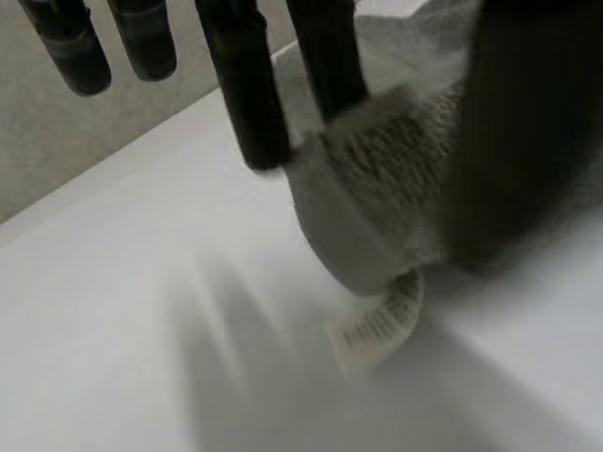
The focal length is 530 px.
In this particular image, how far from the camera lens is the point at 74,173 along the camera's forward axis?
2.103ft

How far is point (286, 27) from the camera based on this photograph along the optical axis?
67.7cm

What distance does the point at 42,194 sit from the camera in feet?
2.082

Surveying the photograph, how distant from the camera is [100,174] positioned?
595 millimetres
